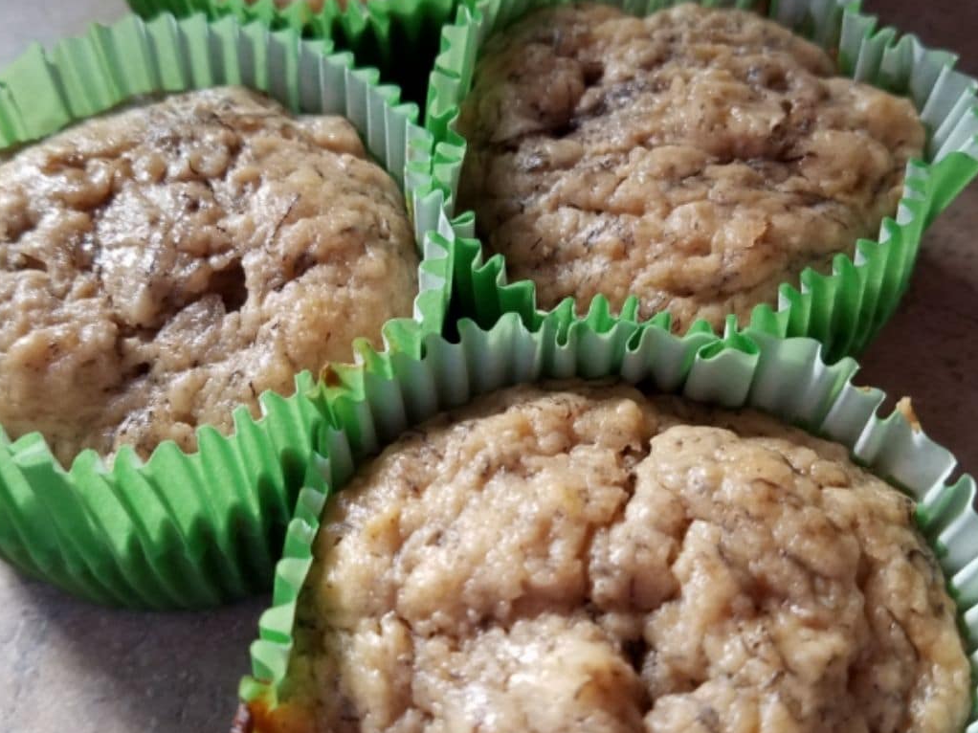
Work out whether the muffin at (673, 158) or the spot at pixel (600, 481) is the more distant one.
The muffin at (673, 158)
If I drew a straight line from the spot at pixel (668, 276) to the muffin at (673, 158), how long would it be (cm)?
About 1.9 cm
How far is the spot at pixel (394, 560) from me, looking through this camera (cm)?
About 19.7 cm
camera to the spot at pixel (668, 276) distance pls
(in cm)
About 22.6 cm
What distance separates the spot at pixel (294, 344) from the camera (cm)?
About 21.5 cm
